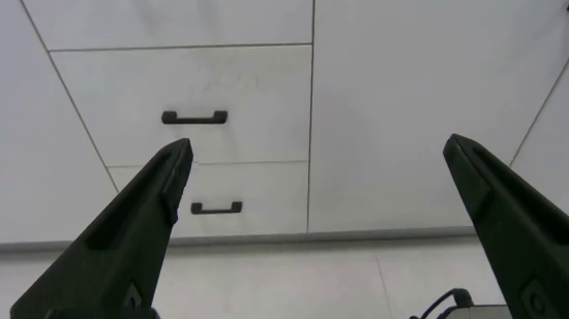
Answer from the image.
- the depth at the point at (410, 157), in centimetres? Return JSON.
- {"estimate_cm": 62.1}
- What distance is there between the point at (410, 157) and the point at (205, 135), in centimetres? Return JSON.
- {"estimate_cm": 37.2}
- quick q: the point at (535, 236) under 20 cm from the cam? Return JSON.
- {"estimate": true}
